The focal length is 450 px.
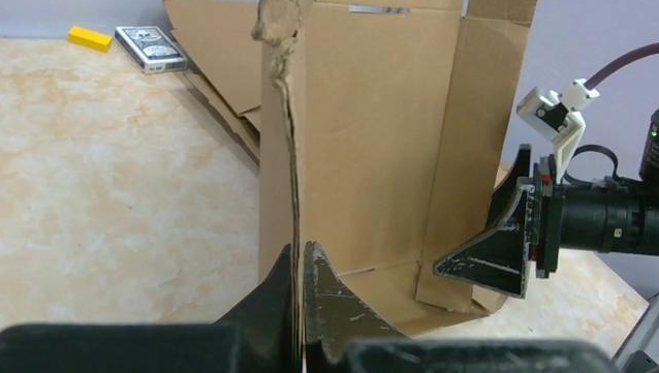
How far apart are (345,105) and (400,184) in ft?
0.303

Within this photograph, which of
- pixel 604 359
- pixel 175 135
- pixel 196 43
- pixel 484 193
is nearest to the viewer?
pixel 604 359

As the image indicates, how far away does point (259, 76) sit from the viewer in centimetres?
64.1

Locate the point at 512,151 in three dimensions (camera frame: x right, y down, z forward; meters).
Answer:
(0.342, -0.066, 0.857)

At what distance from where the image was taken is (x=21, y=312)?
318 mm

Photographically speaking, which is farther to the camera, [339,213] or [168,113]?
[168,113]

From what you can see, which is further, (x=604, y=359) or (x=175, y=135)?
(x=175, y=135)

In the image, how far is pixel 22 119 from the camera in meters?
0.450

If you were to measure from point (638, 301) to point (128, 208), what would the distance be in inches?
29.03

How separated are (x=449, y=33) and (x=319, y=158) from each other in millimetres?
138

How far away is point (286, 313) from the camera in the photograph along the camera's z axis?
8.7 cm

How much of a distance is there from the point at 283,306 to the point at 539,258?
0.350 metres

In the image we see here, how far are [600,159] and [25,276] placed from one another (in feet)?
2.688

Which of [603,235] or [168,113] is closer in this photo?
[603,235]

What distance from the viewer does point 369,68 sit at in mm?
319

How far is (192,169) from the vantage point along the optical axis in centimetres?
50.3

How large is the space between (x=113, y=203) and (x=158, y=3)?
1.244 ft

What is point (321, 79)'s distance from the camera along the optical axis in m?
0.302

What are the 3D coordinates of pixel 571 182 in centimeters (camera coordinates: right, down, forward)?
(20.8, -0.4, 39.6)

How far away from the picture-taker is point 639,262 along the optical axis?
76.6 centimetres

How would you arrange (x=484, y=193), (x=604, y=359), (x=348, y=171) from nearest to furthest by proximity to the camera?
(x=604, y=359) → (x=348, y=171) → (x=484, y=193)

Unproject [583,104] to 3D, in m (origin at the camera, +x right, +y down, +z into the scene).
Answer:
(0.194, -0.063, 0.352)

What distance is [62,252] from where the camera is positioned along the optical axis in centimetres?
36.6
